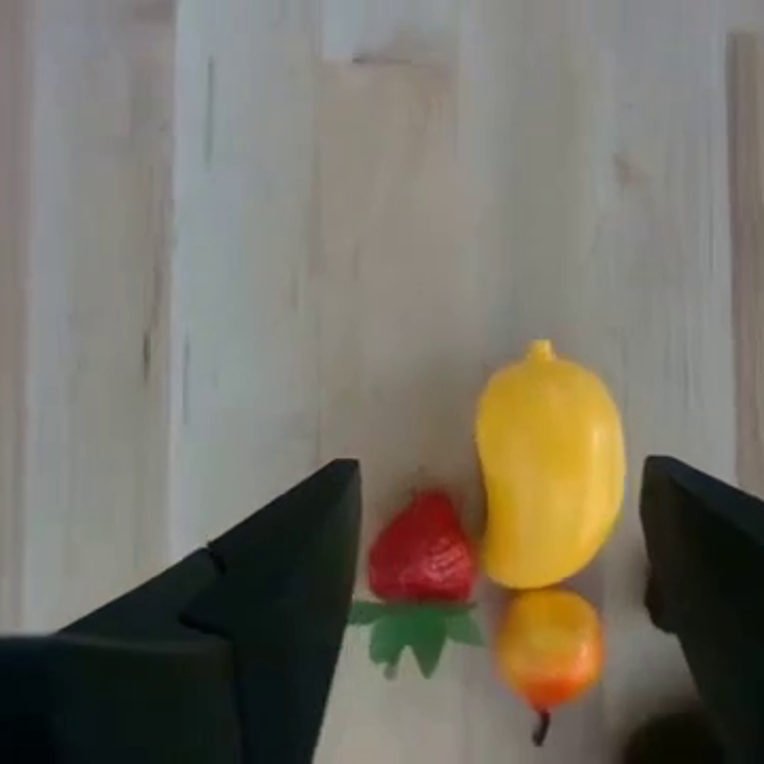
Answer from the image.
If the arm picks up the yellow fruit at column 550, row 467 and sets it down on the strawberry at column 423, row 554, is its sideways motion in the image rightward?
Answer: no
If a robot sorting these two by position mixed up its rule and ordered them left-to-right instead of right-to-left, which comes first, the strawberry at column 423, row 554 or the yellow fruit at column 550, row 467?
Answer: the strawberry
